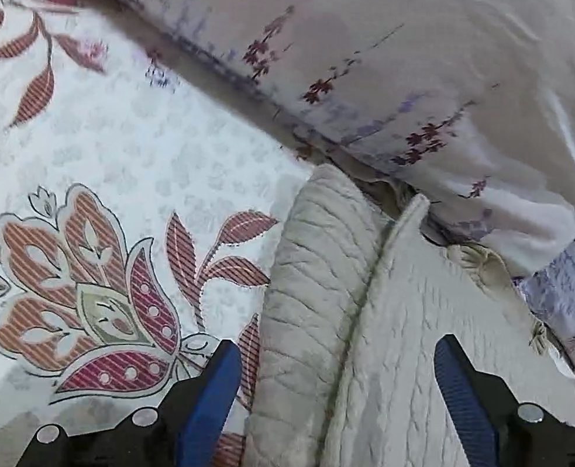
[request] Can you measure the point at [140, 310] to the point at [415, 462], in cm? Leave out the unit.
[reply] 15.0
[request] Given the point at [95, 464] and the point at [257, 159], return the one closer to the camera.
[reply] point at [95, 464]
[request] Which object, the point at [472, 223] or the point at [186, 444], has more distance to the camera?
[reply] point at [472, 223]
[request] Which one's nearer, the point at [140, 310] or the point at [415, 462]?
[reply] point at [140, 310]
